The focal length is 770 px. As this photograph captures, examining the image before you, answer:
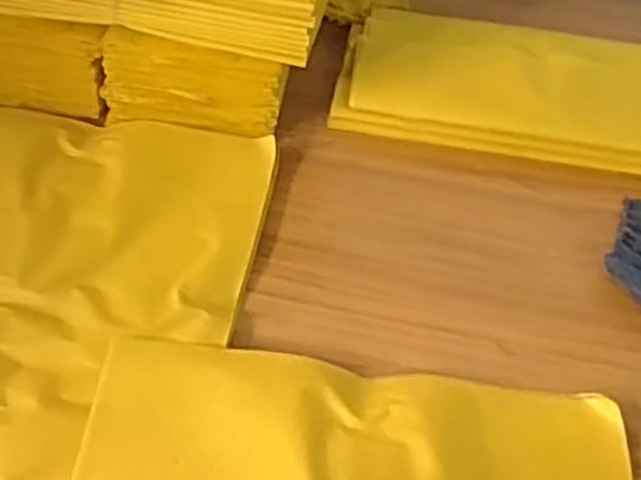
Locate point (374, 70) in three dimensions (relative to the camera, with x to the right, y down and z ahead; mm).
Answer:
(44, -143, 640)

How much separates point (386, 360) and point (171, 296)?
0.484 feet

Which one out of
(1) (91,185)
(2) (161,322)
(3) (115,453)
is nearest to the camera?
(3) (115,453)

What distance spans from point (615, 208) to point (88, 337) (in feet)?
1.316

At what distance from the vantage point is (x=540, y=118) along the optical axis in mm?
628

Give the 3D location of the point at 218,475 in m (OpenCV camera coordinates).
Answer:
(-0.058, 0.129, 0.446)

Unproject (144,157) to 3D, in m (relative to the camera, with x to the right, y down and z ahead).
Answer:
(-0.138, -0.065, 0.594)

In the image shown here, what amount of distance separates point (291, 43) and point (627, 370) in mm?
317

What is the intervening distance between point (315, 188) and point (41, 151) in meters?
0.219

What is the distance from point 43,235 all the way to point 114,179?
0.068 m

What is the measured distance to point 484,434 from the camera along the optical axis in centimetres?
48.5

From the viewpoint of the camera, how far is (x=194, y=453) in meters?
0.455

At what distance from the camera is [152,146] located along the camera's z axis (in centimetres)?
60.1

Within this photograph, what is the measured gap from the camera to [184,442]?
0.459 meters

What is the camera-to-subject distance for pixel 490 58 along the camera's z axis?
2.117 ft

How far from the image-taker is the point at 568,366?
20.81 inches

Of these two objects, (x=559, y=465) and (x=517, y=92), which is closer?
(x=559, y=465)

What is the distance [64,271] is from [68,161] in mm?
101

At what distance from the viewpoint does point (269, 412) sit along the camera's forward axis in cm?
46.9

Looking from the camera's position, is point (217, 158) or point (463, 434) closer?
point (463, 434)

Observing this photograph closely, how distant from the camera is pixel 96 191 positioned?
0.576m

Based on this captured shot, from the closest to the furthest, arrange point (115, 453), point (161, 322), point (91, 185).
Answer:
point (115, 453), point (161, 322), point (91, 185)
